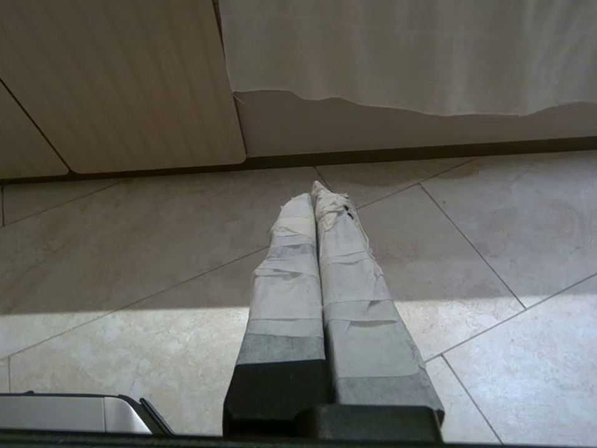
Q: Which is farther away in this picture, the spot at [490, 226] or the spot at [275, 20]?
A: The spot at [490, 226].
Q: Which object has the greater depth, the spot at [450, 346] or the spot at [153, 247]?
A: The spot at [153, 247].
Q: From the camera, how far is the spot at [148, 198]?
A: 37.5 inches.
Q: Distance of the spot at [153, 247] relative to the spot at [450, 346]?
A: 24.8 inches.
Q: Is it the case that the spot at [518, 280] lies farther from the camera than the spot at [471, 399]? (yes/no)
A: Yes.
